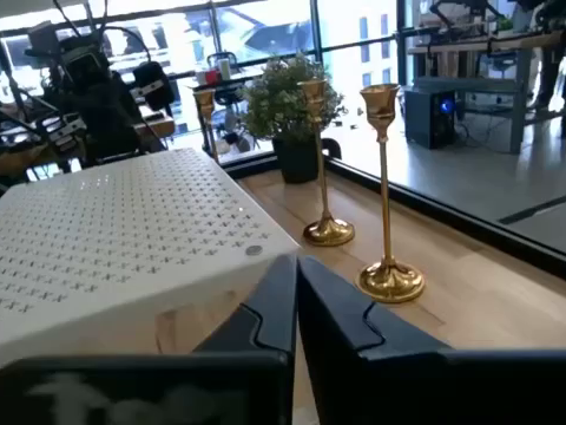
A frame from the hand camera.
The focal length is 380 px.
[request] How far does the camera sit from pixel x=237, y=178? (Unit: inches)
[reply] It's roughly 30.4 inches from the lens.
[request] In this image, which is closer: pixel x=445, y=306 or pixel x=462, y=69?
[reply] Pixel x=445, y=306 is closer.
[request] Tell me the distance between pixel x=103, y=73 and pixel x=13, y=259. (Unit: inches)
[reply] Around 14.2 inches, point to point.
